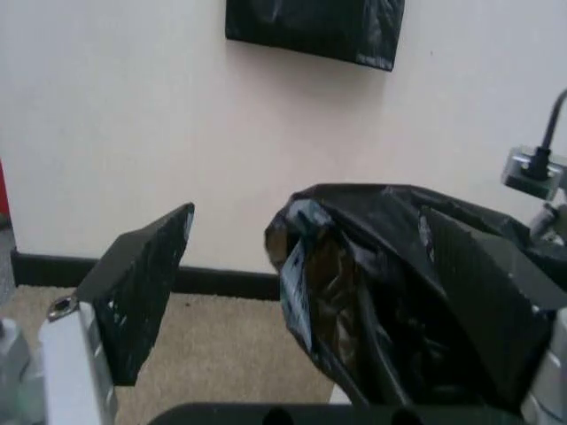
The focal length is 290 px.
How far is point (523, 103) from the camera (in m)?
0.590
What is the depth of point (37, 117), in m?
0.503
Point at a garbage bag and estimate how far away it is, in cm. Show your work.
Pixel: (357, 31)
Edges: (226, 35), (399, 35)
Apparent size = 399 - 226 = 173 px
Real size ~ 29.6 cm
Depth = focal length * real size / apparent size = 290 * 29.6 / 173 = 49.6 cm
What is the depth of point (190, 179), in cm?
56.9
